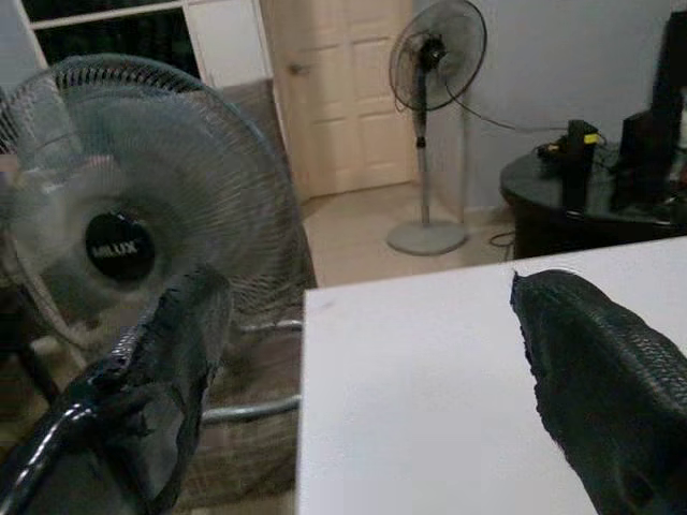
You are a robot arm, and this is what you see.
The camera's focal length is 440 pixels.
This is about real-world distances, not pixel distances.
Prompt: Quick check: how far is point (x=660, y=454) from point (x=28, y=186)?
Response: 62.2 centimeters

Prompt: Is point (x=27, y=133) nearer to the camera than point (x=660, y=454), or the other way round?
Response: point (x=660, y=454)

Prompt: Say whether point (x=136, y=142) sits closer to the lens than point (x=72, y=312) does.
Response: yes

Prompt: depth of point (x=640, y=358)
Response: 6.4 centimeters

Prompt: Using depth, how far is point (x=27, y=133) from point (x=640, y=358)?
Response: 61.1 centimeters

Prompt: Compute the depth of point (x=28, y=186) in camera coordinates.
Response: 51.2 centimeters

Prompt: I want to know how far point (x=92, y=185) is from the camera.
Response: 49.8 centimeters

Prompt: Could you tell me how far apart point (x=92, y=185) and point (x=72, y=312) really are?
Response: 18.2 centimeters

